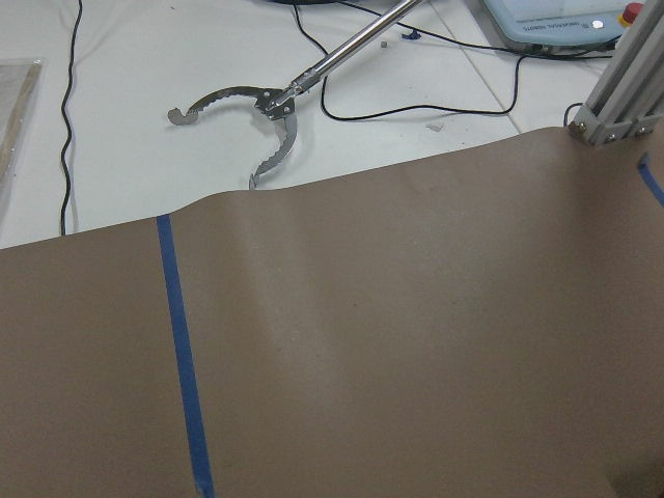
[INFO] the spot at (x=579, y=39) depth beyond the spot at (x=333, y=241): 26.2 cm
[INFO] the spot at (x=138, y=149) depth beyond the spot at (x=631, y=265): 18.5 cm
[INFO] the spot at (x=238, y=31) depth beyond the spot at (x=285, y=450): 38.2 cm
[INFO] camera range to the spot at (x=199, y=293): 34.5 cm
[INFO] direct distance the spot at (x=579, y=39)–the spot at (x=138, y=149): 57.5 cm
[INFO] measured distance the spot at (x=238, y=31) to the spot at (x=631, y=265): 56.9 cm
